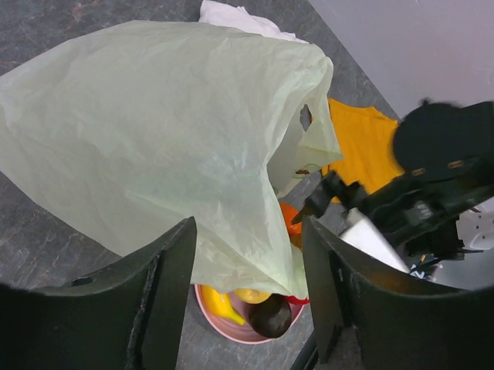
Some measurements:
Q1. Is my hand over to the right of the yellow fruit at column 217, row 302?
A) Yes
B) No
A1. A

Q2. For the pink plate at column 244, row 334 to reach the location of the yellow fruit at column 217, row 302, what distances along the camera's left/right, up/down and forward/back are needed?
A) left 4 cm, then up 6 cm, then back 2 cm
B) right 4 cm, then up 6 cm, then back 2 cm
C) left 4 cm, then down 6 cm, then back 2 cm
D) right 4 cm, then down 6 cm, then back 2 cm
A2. A

